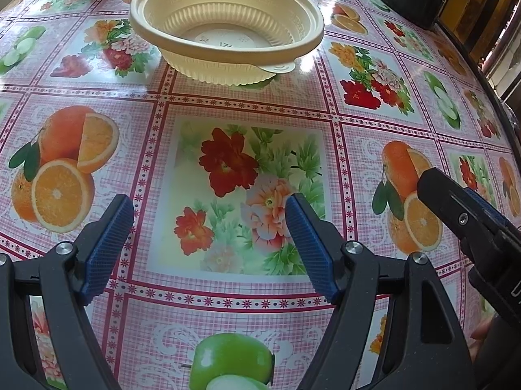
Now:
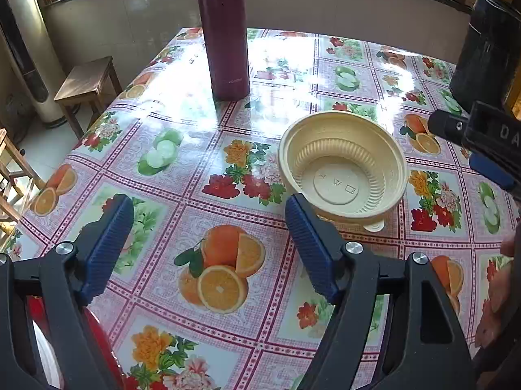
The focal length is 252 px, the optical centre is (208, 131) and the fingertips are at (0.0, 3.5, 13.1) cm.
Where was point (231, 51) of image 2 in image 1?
out of view
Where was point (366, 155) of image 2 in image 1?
[265, 18]
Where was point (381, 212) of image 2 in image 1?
[286, 50]
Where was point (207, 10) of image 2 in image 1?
out of view
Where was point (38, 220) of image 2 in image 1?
out of view
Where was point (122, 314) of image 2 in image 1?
out of view
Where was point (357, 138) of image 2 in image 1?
[250, 1]
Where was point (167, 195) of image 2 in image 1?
[14, 89]
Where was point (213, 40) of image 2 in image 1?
out of view
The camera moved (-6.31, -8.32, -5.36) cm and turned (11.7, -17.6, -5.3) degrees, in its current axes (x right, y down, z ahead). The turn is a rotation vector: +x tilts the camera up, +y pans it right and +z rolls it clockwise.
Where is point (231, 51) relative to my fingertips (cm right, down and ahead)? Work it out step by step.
Same point in image 1: out of view, so can't triangulate
Depth by eye ≈ 34.0 cm
Right of the camera ≈ 3.2 cm
Down from the camera ≈ -11.2 cm
From the fingertips = (right, down, depth) − fingertips = (3.2, -11.2, 34.0) − (0.0, 3.5, 13.1) = (3.2, -14.7, 20.9) cm
Between the fingers? no
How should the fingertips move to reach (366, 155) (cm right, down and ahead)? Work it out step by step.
Same point in image 1: (265, 18)
Lens distortion: too large to triangulate
Depth by eye ≈ 25.6 cm
Right of the camera ≈ 18.8 cm
Down from the camera ≈ 2.9 cm
From the fingertips = (right, down, depth) − fingertips = (18.8, 2.9, 25.6) − (0.0, 3.5, 13.1) = (18.8, -0.6, 12.5) cm
Between the fingers? no
